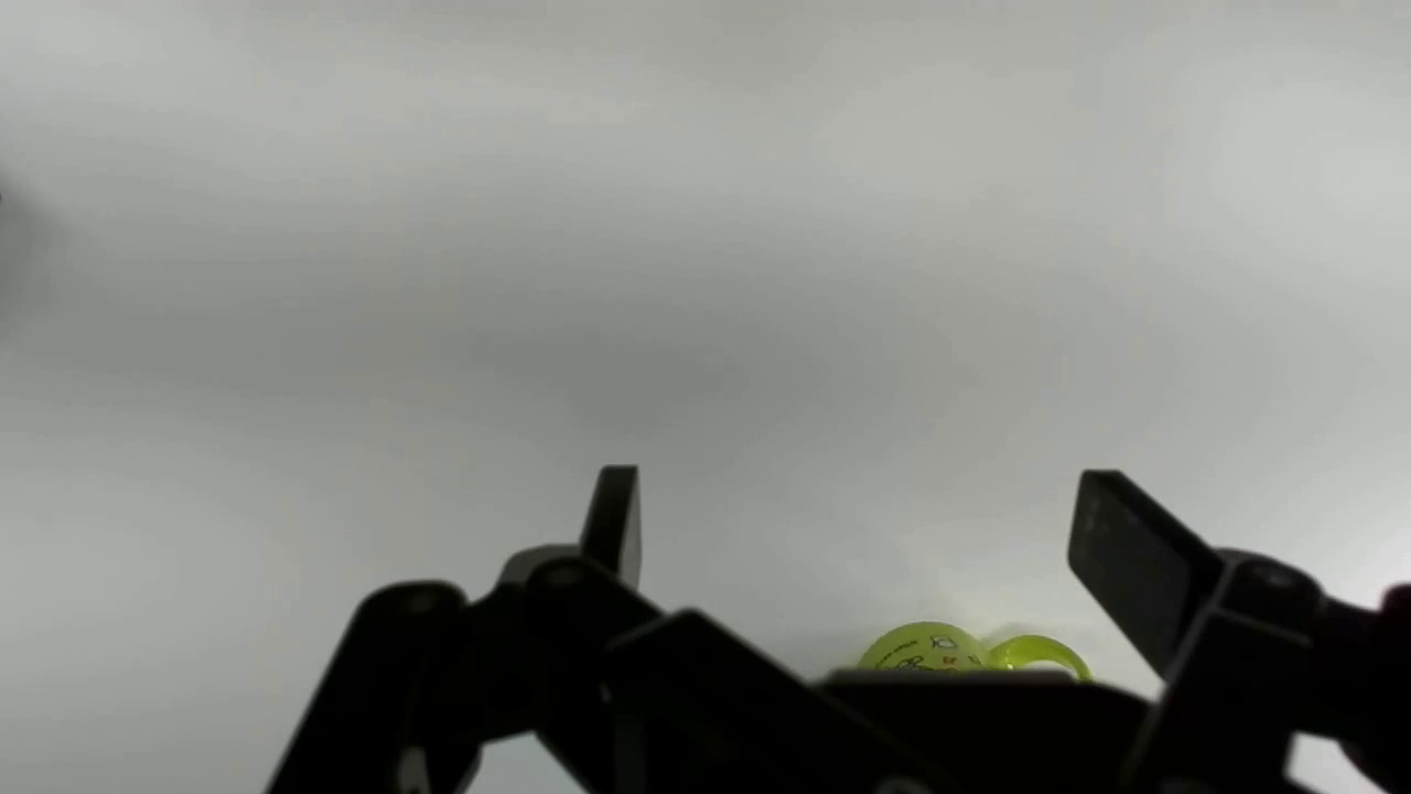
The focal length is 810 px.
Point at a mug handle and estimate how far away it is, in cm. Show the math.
Location: (1031, 648)
Endpoints: (994, 648), (1083, 661)
Apparent span = sqrt((1083 - 994)^2 + (661 - 648)^2) = 90 px
Real span ≈ 4.6 cm
Distance from the camera = focal length * real span / apparent span = 810 * 4.6 / 90 = 41.4 cm
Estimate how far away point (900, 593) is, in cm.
44.9
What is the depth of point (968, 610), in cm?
45.3
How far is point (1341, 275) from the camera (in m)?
0.421
